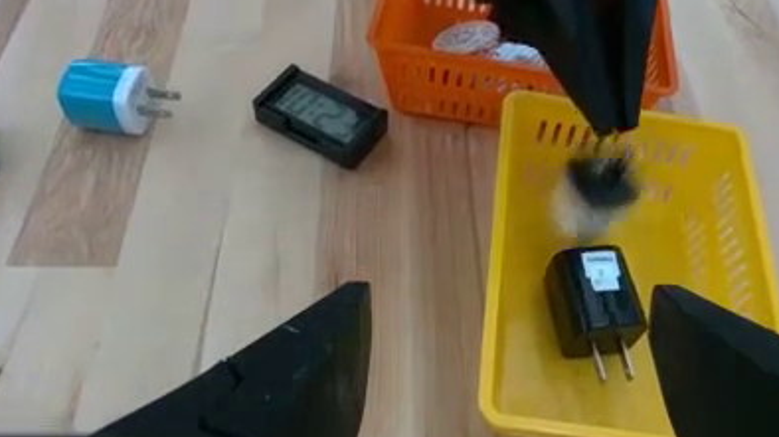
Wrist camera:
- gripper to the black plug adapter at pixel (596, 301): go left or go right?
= right
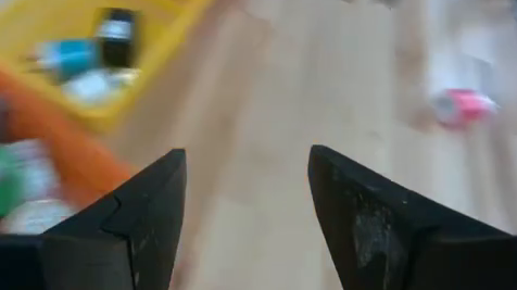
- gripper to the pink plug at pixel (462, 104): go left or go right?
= right
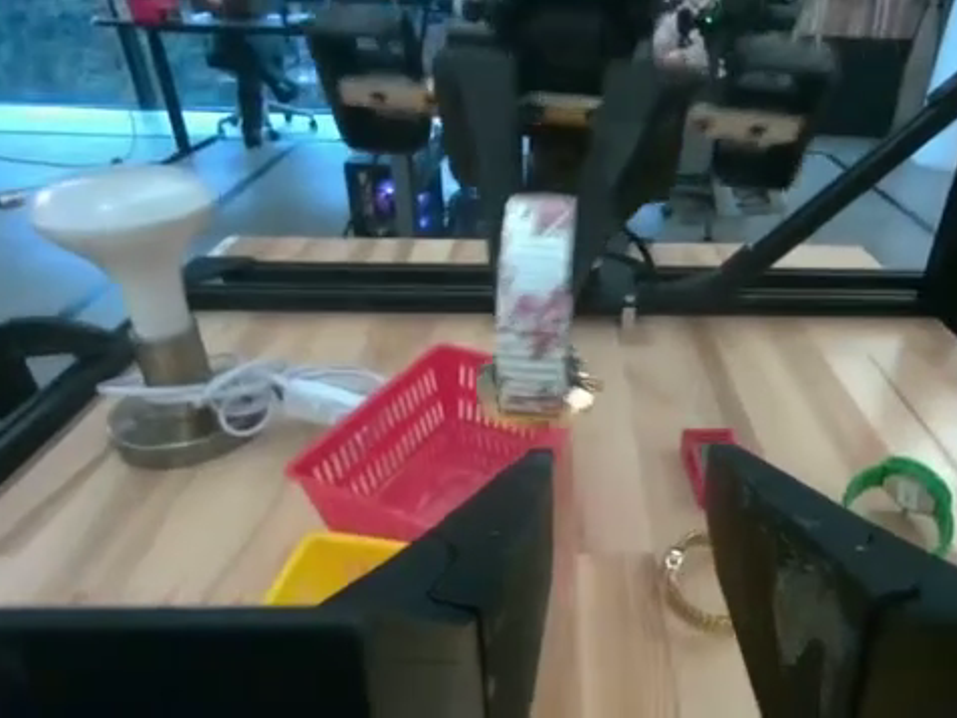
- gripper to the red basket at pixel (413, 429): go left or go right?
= left
